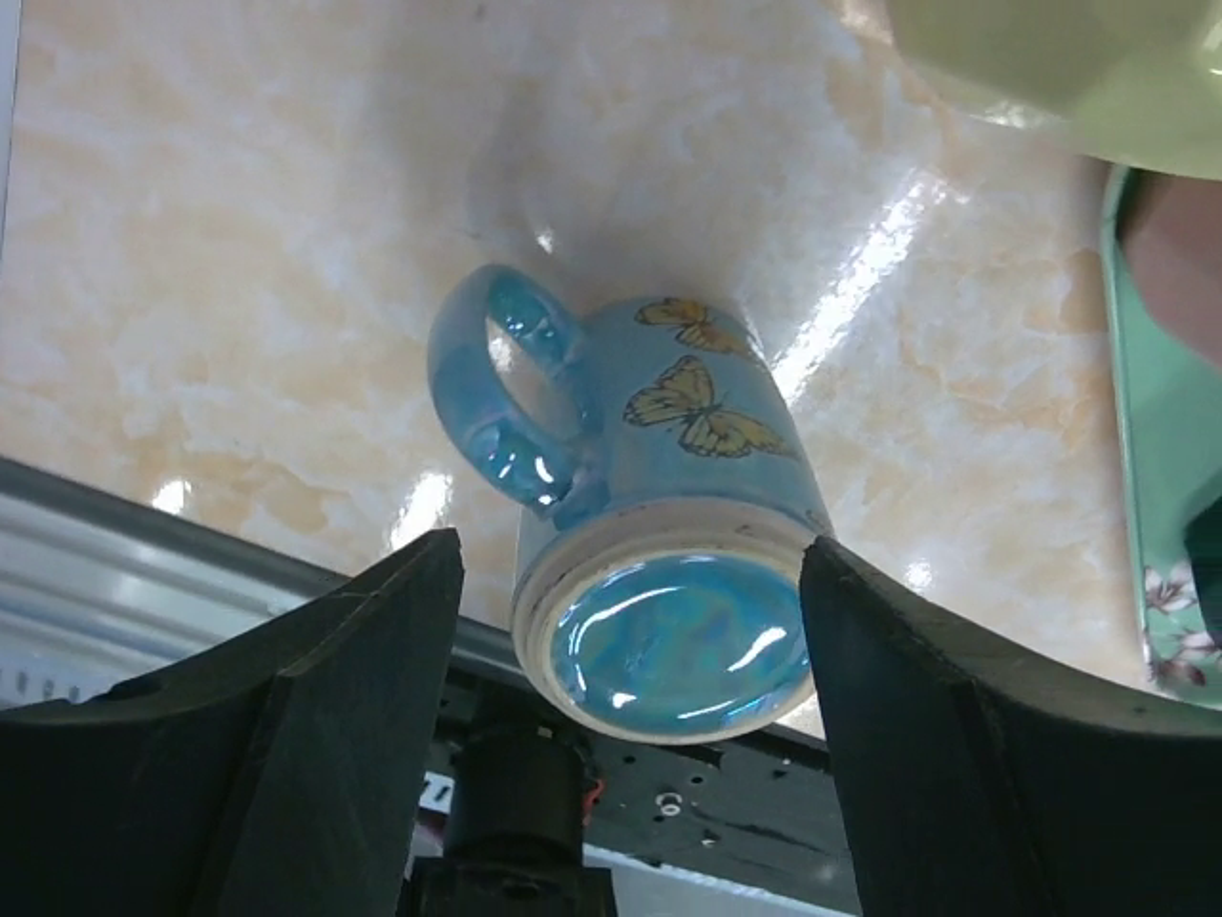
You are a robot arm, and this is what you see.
What's the minimum gripper opening that fits around the mug seen at (673, 516)? Tell me briefly.

Around 0.075 m, I'd say.

Tell me how long the mug seen at (673, 516) is, end to end. Tell me briefly.

around 0.130 m

For this image, determine the depth of the mug seen at (673, 516). Tell me briefly.

I'd say 0.159 m.

